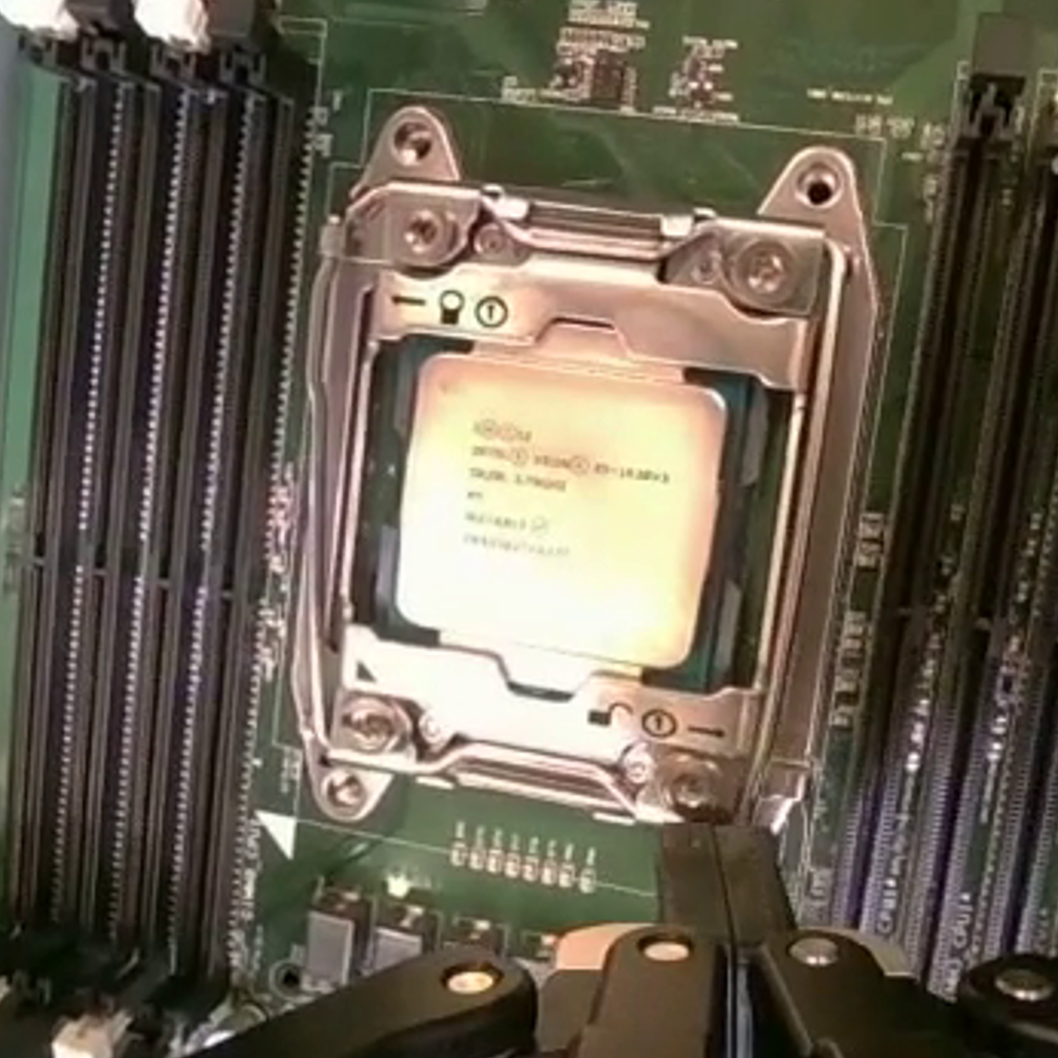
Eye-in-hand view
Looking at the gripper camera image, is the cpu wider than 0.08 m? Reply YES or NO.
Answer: NO
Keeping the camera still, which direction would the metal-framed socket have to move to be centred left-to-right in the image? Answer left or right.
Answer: right
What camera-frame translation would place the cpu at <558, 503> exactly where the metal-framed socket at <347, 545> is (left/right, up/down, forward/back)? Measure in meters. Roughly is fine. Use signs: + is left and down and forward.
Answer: 0.03, 0.01, 0.01
